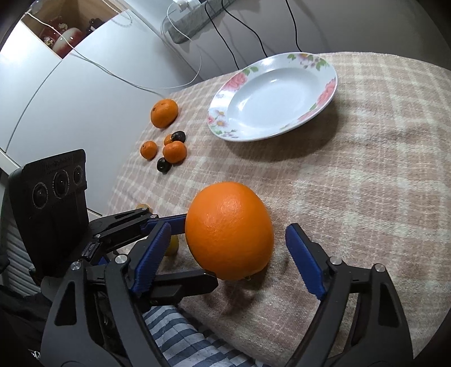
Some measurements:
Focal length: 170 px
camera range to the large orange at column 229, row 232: 97 mm
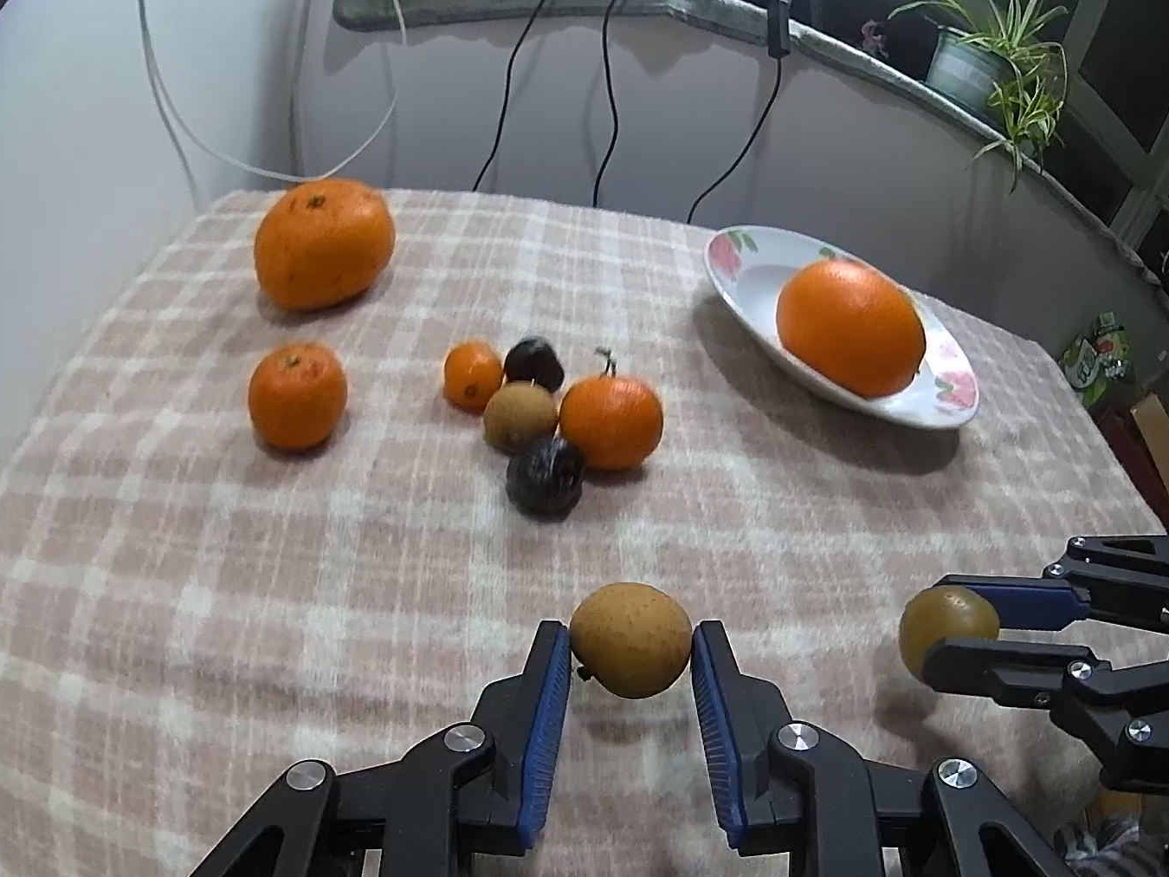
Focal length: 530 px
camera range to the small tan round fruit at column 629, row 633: 113 mm
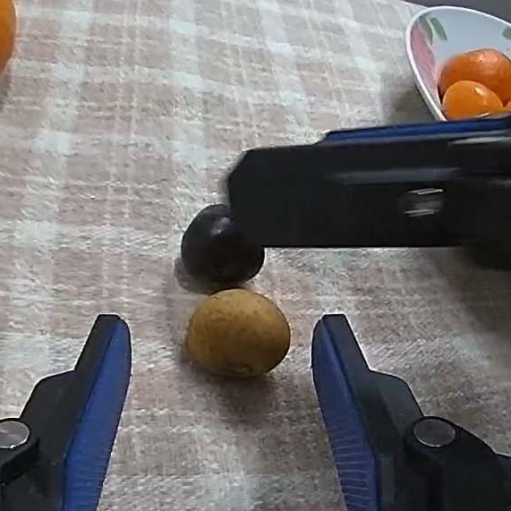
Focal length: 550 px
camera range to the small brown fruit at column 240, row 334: 137 mm
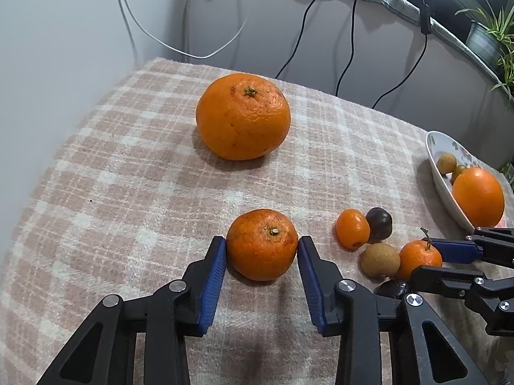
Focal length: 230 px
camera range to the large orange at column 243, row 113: 143 mm
